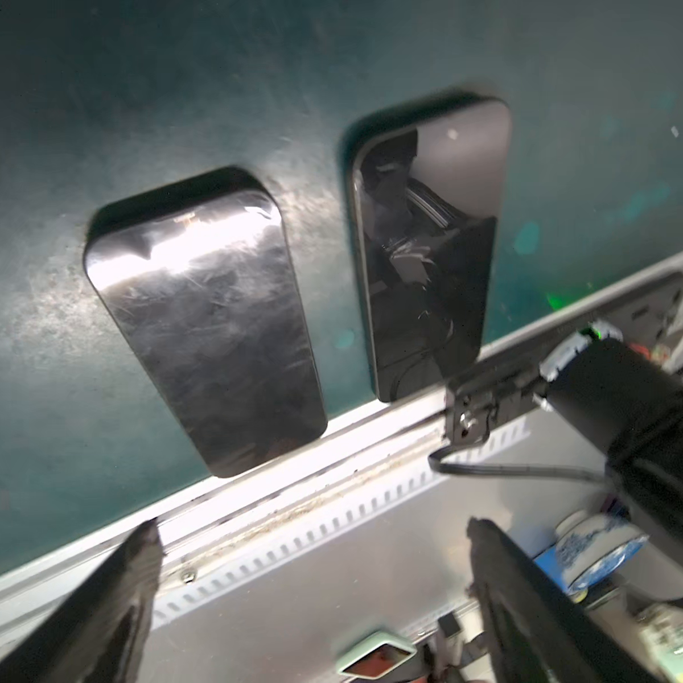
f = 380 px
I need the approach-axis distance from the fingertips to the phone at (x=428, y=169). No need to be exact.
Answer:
Approximately 10 cm
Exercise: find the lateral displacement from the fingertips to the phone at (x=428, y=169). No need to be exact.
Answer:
5 cm right
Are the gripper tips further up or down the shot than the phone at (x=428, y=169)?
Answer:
Down
